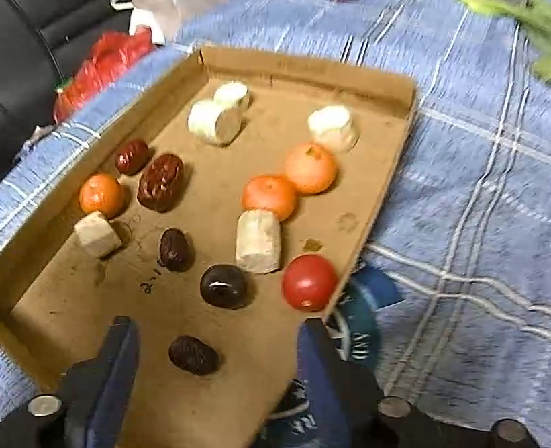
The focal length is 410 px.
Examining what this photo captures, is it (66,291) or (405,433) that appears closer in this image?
(405,433)

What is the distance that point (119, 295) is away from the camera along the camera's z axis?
246mm

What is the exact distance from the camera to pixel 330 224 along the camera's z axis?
0.857ft

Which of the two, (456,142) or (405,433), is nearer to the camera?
(405,433)

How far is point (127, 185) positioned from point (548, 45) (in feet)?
1.47

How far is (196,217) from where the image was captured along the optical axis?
0.901ft

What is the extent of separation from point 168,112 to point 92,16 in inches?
32.71

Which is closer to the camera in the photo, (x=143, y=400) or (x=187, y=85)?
(x=143, y=400)

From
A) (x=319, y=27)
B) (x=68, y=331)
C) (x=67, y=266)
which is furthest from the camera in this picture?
(x=319, y=27)

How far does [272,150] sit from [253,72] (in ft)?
0.30

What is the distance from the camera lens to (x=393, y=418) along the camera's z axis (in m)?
0.07

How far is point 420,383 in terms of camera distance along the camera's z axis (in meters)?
0.20

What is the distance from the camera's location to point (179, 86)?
0.35 meters

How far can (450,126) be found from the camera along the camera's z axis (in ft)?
0.99

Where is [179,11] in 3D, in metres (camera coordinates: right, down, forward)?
(-0.177, -0.419, 0.718)

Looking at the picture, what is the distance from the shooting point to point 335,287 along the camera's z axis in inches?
8.42

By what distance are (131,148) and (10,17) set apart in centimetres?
88.6

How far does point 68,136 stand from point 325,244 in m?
0.26

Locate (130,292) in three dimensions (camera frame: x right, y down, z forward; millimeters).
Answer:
(-90, 44, 245)

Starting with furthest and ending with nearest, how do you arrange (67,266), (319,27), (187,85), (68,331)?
(319,27) → (187,85) → (67,266) → (68,331)

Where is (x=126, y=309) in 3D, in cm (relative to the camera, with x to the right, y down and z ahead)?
(-9.1, 5.3, 23.9)

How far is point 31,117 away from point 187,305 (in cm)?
94.6

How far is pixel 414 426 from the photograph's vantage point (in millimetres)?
71
